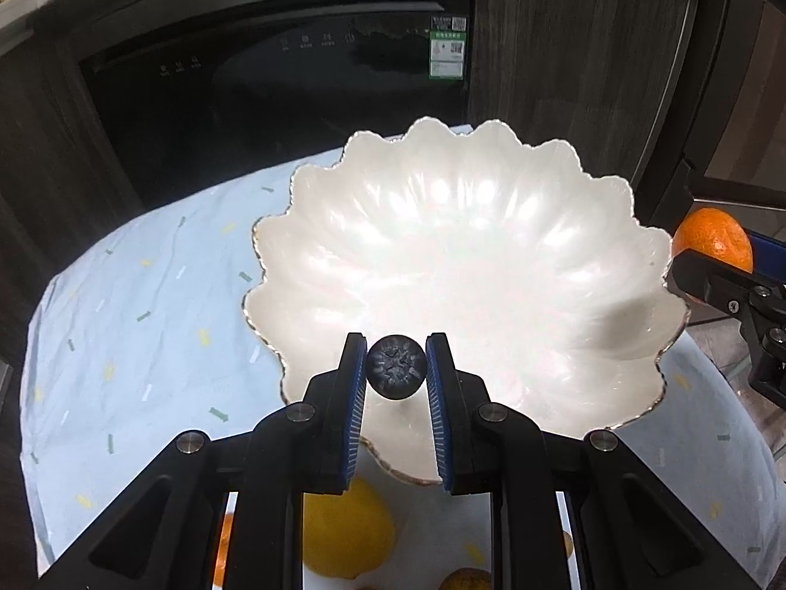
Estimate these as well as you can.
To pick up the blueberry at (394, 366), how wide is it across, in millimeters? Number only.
21
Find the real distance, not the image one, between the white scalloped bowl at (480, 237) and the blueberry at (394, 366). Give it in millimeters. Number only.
203
